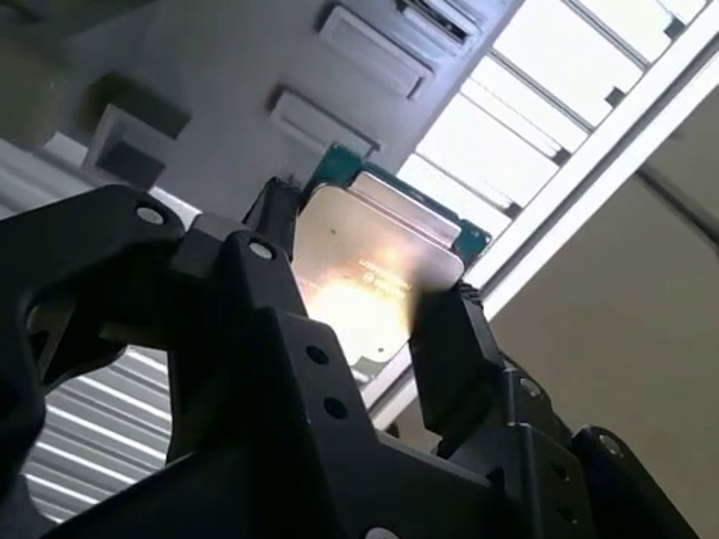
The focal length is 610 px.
Given 4 cm, is the point at (412, 483) nearer the camera than that?
[A] No [B] Yes

A

The point at (669, 478) or the point at (640, 332), which one's closer?
[A] the point at (669, 478) [B] the point at (640, 332)

B

Which one's further back, the point at (460, 428) or the point at (63, 419)?
[A] the point at (460, 428) [B] the point at (63, 419)

B

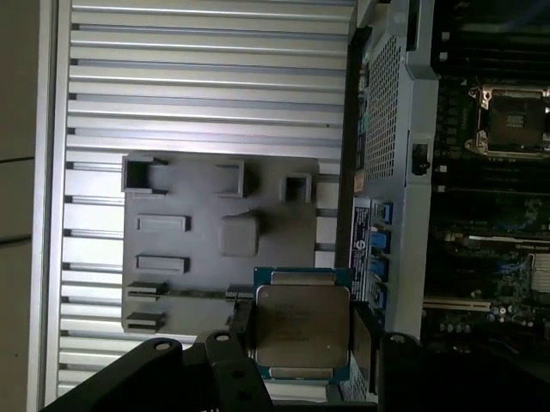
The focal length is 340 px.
Given 240 cm, is the point at (29, 124) nearer the camera than that?
[A] No [B] Yes

B

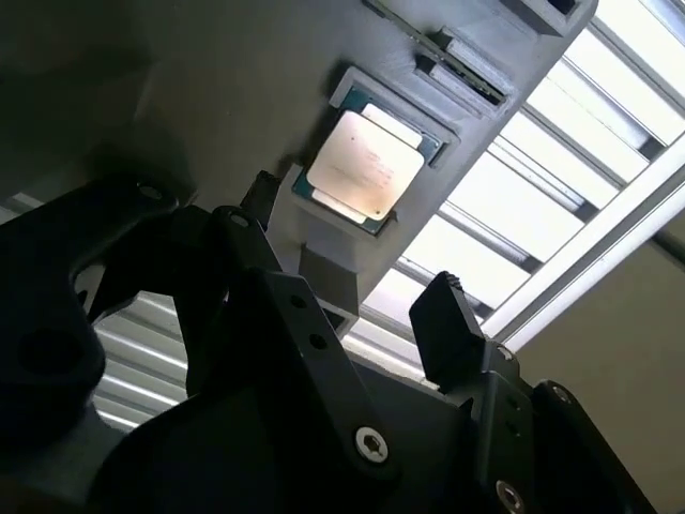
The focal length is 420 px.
Given 9 cm, is the point at (545, 138) nearer the camera than that?
[A] No [B] Yes

A

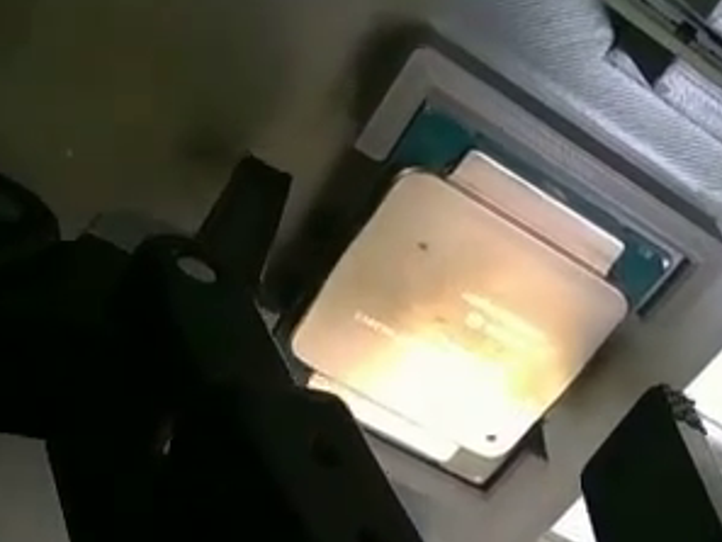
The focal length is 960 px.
Given 7 cm, is the point at (674, 531) nearer the camera than that?
[A] No [B] Yes

A

